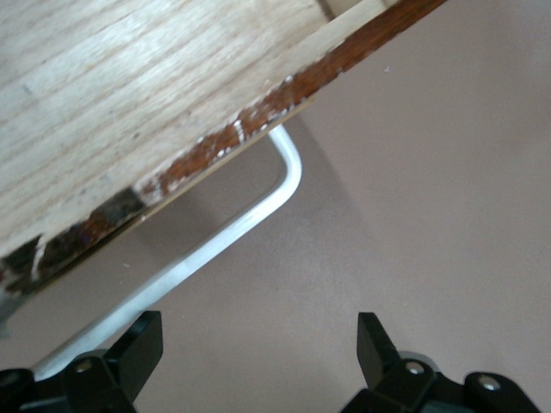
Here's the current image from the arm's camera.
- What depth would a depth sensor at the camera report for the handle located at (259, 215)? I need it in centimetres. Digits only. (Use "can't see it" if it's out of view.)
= 14.0
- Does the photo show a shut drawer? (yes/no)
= No
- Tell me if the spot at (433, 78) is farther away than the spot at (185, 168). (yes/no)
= Yes
